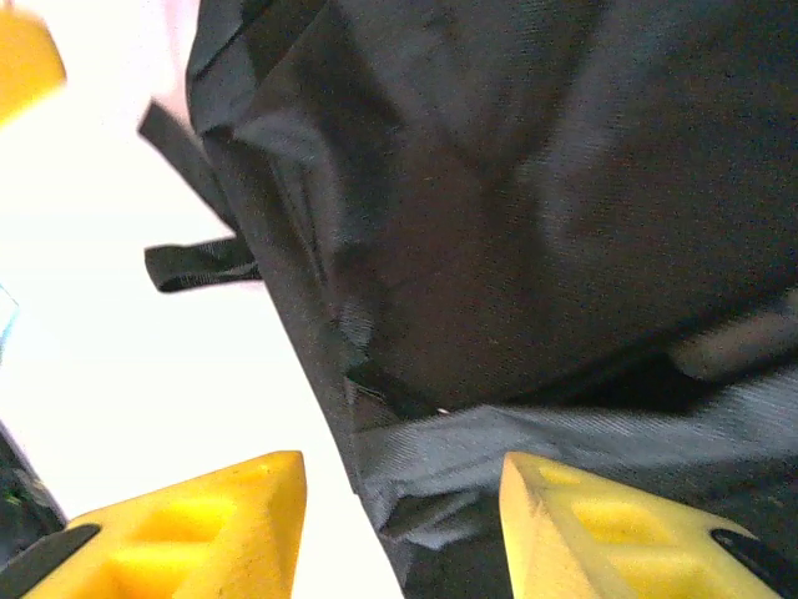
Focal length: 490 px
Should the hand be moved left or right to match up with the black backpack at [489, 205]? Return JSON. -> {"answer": "right"}
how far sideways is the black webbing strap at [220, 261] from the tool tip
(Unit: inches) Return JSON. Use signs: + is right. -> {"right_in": -3.8}
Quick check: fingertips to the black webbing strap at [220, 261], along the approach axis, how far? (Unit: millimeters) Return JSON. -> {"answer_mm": 168}
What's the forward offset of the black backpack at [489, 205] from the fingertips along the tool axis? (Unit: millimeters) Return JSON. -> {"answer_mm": 81}
